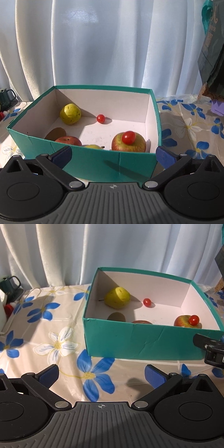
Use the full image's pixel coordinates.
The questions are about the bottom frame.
(1) The yellow pear near (117, 298) — how wide is it in reality? I need it in cm. Number only.
Solution: 6.4
(2) Which is the far one, the dark green mug near (10, 285) or the yellow pear near (117, 298)?
Solution: dark green mug
(3) How far from the camera would you say the teal box near (137, 340) is? I need it in cm. Number only.
Solution: 21.9
